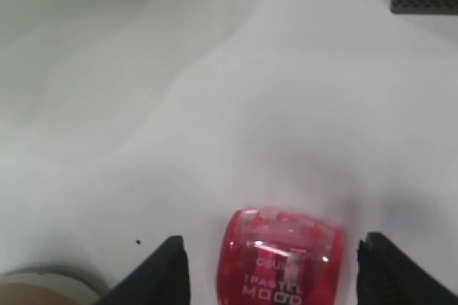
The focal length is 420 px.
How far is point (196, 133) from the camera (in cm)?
14.7
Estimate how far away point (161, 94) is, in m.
0.150
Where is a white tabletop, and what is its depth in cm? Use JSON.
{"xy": [341, 124], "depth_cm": 13.9}
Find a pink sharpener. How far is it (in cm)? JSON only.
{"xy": [282, 278], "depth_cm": 12.1}
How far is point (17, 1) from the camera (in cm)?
16.1
